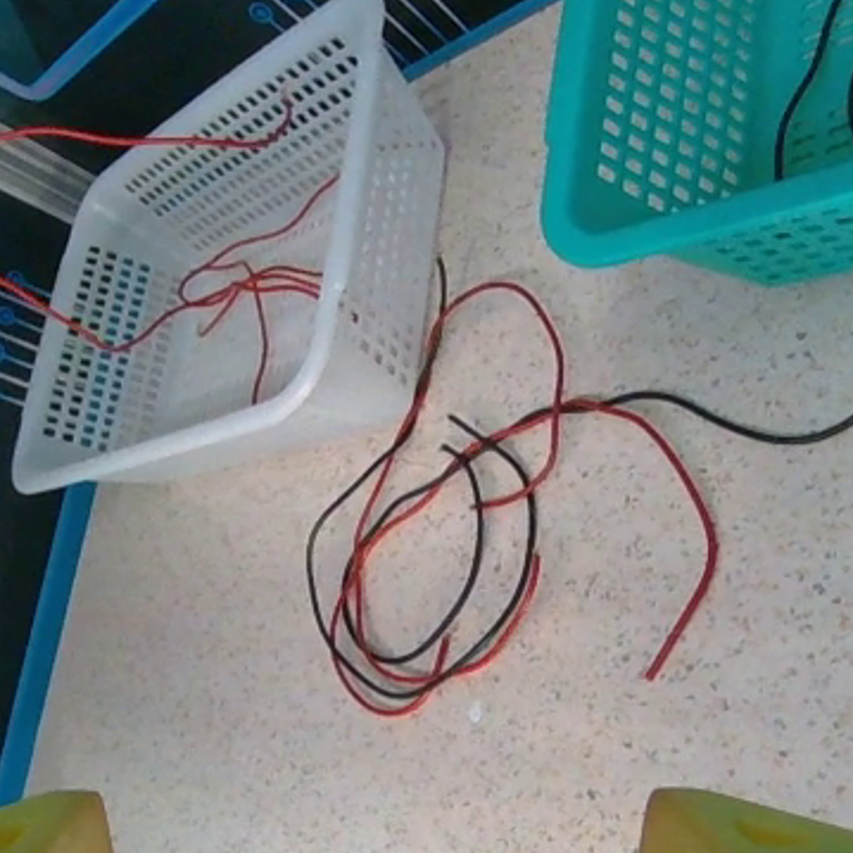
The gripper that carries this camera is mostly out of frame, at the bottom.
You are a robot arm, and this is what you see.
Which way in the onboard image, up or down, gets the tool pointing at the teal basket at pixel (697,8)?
Up

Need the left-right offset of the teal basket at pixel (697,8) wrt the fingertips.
0.144 m to the right

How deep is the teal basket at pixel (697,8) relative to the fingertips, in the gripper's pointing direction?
0.388 m

